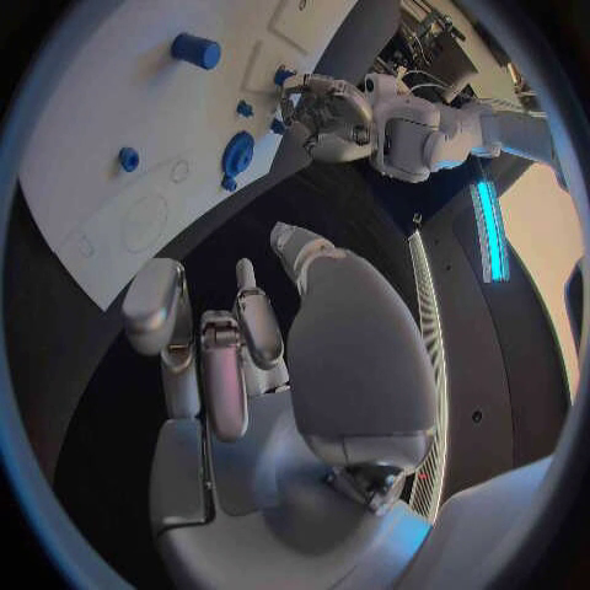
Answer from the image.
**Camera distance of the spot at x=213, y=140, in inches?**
approx. 6.3 in

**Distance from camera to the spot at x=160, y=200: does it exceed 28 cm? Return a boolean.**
false

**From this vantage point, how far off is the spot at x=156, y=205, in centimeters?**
approx. 14.3 cm

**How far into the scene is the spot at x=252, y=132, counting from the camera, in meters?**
approx. 0.212 m

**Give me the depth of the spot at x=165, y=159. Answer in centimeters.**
approx. 11.7 cm

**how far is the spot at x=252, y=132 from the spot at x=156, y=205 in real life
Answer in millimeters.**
approx. 170 mm

